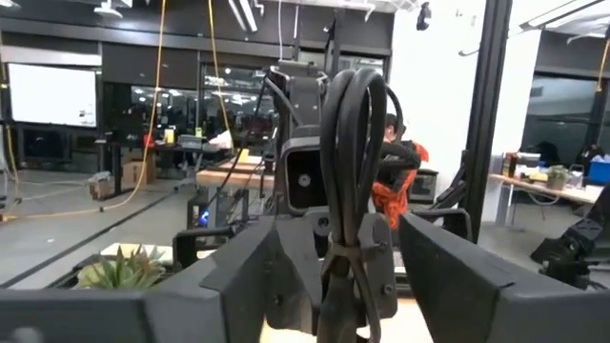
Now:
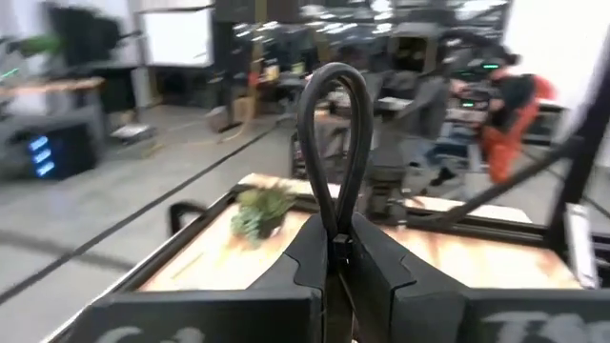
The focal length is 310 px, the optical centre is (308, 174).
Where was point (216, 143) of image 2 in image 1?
[98, 212]
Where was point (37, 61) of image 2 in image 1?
out of view
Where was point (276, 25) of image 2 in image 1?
[180, 92]
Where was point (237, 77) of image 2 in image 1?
[130, 139]
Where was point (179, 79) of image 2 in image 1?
[55, 139]
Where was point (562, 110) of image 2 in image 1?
[437, 174]
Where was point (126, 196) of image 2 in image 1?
out of view
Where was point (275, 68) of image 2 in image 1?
[173, 130]
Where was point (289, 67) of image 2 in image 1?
[191, 131]
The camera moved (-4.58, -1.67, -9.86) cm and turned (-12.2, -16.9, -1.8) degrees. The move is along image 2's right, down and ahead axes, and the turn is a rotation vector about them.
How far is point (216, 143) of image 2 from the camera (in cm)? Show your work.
Same point in image 1: (98, 212)
Lens distortion: small
Without the rotation = (98, 212) rotated by (12.2, 16.9, 1.8) degrees = (212, 140)
Disparity in x = 212 - 216 = -4 px, too small to triangulate
Depth by eye ≈ 388.7 cm
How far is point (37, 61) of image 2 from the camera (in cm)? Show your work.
Same point in image 1: out of view, so can't triangulate
Depth by eye ≈ 275.8 cm
